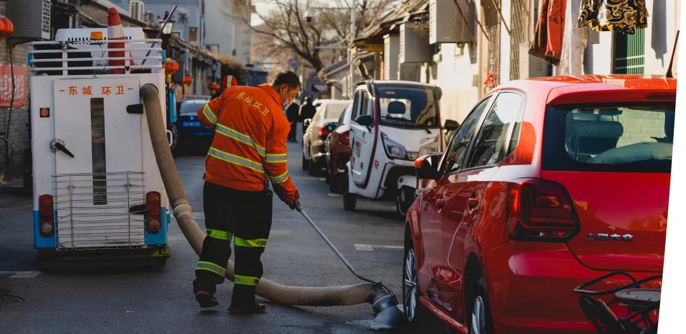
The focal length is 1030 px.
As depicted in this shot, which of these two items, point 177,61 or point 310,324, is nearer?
point 310,324

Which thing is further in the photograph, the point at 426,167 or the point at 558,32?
the point at 558,32

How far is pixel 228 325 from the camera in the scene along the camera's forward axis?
22.9 feet

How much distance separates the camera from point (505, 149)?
16.5 feet

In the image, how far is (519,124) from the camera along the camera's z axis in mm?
4969

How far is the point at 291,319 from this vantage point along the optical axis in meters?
7.31

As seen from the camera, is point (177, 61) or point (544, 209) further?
point (177, 61)

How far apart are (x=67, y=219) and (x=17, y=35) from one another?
12.3 meters

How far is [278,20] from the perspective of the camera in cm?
6588

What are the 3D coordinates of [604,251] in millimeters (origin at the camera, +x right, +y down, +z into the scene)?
(1120, 363, 4410)

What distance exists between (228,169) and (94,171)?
219 cm

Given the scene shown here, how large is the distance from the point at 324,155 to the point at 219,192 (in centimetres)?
1379

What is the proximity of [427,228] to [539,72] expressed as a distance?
12522 millimetres

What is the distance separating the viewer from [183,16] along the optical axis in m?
74.2

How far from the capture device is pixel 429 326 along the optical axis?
6.96 meters

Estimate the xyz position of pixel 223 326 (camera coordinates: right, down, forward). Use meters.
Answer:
(-0.80, 1.08, 6.93)

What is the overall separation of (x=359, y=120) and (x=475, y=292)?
9.13 metres

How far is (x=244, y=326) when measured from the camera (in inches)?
274

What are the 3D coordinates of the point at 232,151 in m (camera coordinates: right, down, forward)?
(-0.79, -0.11, 7.33)

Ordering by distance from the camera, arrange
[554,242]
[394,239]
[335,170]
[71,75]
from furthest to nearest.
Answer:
[335,170], [394,239], [71,75], [554,242]

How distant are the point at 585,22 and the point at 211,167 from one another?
545cm

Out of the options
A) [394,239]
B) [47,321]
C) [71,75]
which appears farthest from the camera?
[394,239]

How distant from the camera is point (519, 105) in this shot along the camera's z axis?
5.11m
